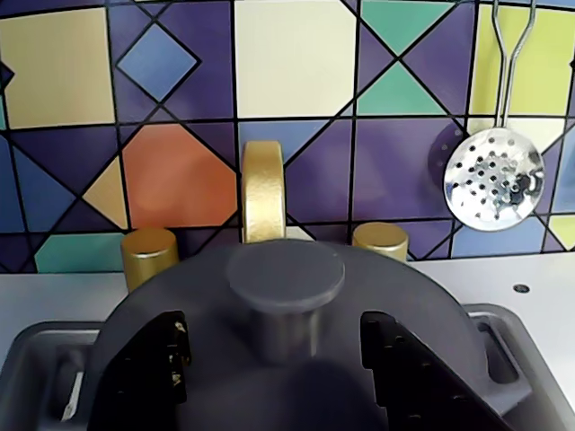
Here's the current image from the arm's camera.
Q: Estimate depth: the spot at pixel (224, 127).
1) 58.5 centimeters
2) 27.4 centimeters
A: 2) 27.4 centimeters
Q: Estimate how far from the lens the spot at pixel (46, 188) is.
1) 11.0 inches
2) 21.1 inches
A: 1) 11.0 inches
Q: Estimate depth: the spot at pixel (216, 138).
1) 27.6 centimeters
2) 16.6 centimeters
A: 1) 27.6 centimeters
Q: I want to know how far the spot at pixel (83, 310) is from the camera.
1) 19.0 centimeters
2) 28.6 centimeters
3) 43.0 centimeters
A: 2) 28.6 centimeters
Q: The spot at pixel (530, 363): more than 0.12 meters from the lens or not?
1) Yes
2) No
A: 1) Yes
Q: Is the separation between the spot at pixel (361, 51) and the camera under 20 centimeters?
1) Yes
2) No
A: 2) No
